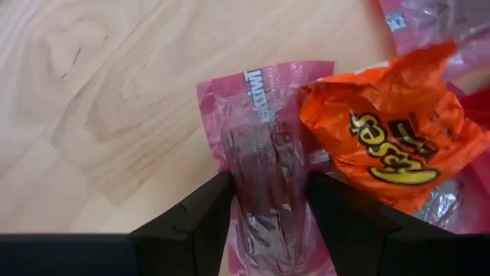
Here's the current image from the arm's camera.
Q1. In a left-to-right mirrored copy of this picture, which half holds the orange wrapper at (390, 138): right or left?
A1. left

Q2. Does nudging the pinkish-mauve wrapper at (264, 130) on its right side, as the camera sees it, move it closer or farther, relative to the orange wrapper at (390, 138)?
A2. farther

